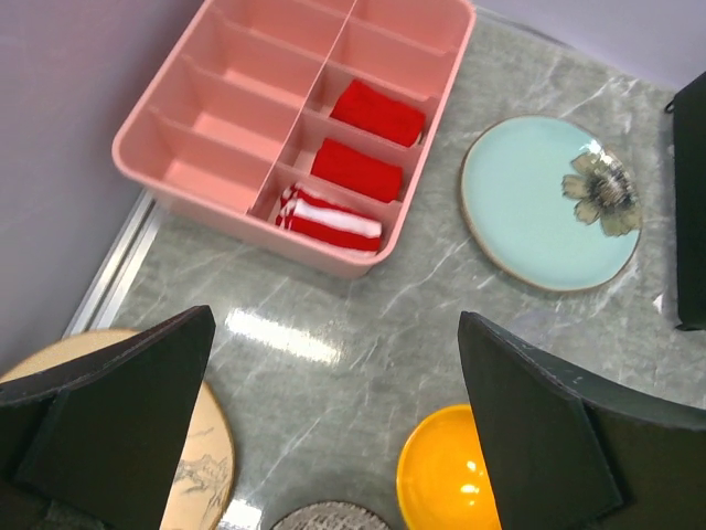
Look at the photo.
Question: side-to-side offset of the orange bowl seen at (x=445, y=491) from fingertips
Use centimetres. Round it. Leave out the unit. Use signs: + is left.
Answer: -8

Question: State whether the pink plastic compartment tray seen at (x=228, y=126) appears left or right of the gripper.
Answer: left

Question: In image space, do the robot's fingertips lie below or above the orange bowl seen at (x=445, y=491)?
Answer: above

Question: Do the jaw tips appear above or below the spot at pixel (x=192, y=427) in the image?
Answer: above

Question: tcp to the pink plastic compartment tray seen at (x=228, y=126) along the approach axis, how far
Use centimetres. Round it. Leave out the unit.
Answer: 31

